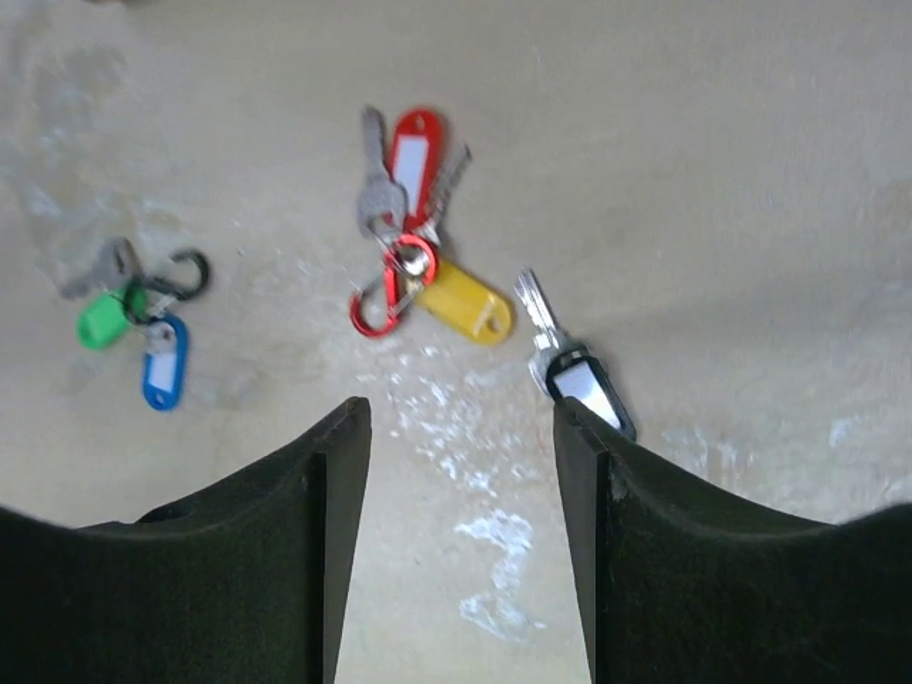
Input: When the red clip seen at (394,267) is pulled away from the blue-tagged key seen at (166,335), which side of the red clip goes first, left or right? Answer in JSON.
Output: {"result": "right"}
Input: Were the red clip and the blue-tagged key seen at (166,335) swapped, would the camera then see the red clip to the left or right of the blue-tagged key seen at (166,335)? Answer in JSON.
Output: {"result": "left"}
